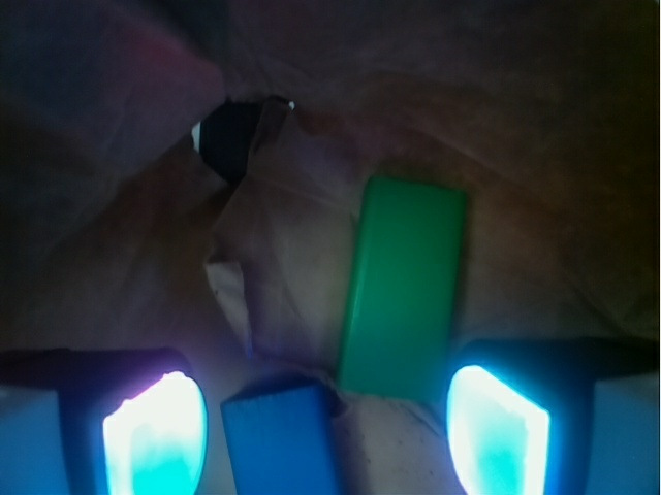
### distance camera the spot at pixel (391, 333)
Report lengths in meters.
approximately 0.097 meters

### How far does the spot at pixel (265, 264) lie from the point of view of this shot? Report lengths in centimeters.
approximately 12.0 centimeters

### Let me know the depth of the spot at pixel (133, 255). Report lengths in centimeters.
approximately 11.5 centimeters

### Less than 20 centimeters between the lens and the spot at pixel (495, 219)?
yes

